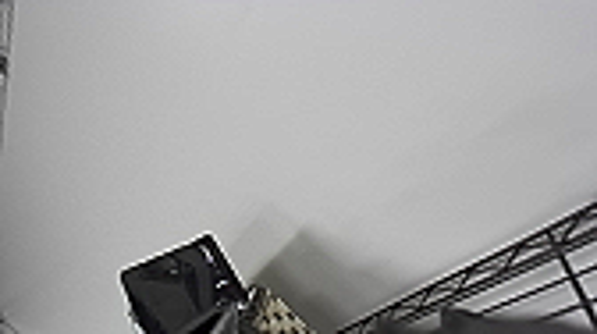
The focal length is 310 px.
1. Tell me which of the spot at (438, 218) and the spot at (72, 33) sits nearer to the lens.
a) the spot at (438, 218) b) the spot at (72, 33)
a
2. I want to know how far the spot at (492, 140) is from the spot at (438, 218).
a) 5.6 cm b) 11.0 cm
b
3. How far do you reckon the spot at (108, 122) is from the spot at (531, 246)?
a) 34.9 cm b) 63.4 cm
b
4. Which one is closer up, the spot at (108, 122) or the spot at (531, 246)?
a) the spot at (531, 246) b) the spot at (108, 122)
a
5. what depth is the spot at (143, 182) at
a) 57.0 cm b) 95.5 cm
a
6. distance from the spot at (143, 182) to the spot at (552, 97)?
a) 123.9 cm b) 259.8 cm c) 59.1 cm
c
